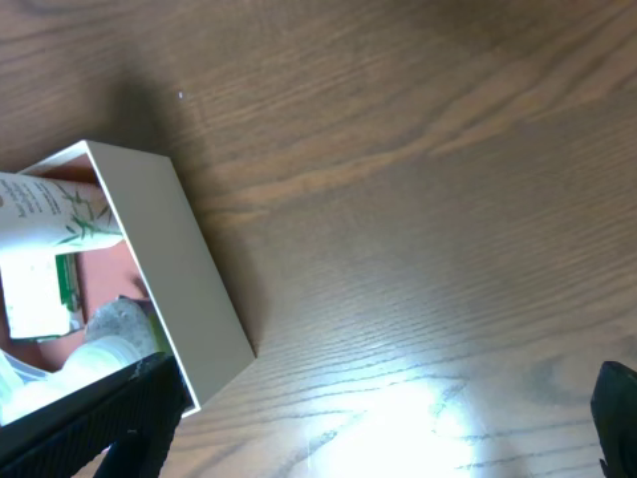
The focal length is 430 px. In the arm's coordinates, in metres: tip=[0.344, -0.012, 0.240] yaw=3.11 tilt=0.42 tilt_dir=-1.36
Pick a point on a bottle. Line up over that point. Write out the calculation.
Bottle: pixel (29, 214)
Where the gripper would land: (416, 274)
Error right in the picture ≈ -0.226 m
Error up in the picture ≈ 0.045 m
Picture right, in the arm's axes = (cos(yaw), sin(yaw)) = (cos(3.11), sin(3.11)) = (-1.000, 0.032)
Picture up, in the arm's axes = (-sin(yaw), cos(yaw)) = (-0.032, -1.000)
Move = error right × picture right + error up × picture up = -0.226 × (-1.000, 0.032) + 0.045 × (-0.032, -1.000) = (0.225, -0.052) m
New position = tip + move = (0.344, -0.012) + (0.225, -0.052) = (0.569, -0.064) m
Length of the move = √(0.225² + (-0.052)²) = 0.231 m
Lined up before the move (within 0.02 m)? 0.231 ≥ 0.02, so no
